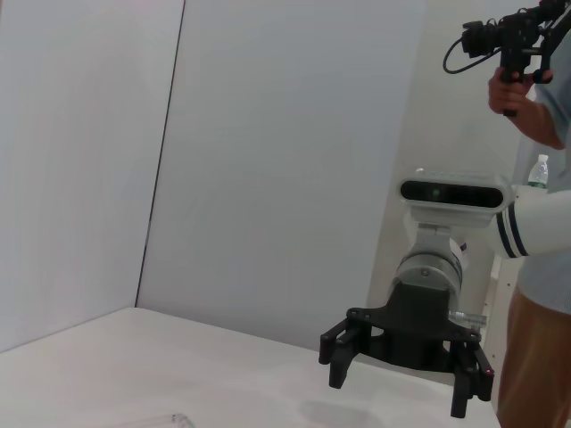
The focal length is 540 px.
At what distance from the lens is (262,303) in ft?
2.942

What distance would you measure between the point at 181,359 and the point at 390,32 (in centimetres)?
58.9

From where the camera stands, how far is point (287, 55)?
0.878 m

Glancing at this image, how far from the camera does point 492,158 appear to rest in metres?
1.734

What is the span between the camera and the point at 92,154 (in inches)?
28.10

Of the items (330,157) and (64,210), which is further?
(330,157)

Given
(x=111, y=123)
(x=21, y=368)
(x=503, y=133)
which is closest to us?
(x=21, y=368)

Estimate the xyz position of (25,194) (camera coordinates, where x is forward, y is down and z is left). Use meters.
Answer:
(0.604, -0.024, 0.279)

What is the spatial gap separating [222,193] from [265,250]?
11.7cm

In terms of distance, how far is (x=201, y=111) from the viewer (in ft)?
2.928

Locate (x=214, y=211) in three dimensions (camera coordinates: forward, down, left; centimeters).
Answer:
(89.8, -0.8, 10.8)

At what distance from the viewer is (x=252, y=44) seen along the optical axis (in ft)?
2.889

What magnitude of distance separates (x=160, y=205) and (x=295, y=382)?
0.380m

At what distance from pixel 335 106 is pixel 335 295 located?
0.308 m

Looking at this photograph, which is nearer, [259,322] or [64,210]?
[64,210]

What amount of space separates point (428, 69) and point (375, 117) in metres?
0.919

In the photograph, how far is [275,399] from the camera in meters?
0.630

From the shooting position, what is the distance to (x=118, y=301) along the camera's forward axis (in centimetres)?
84.2

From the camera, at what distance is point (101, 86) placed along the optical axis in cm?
70.5

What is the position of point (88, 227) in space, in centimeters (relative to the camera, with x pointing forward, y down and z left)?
(73.3, 1.5, 25.6)

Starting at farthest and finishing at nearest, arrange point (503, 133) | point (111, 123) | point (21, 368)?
point (503, 133)
point (111, 123)
point (21, 368)

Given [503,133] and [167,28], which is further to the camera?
[503,133]

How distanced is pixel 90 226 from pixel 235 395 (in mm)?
303
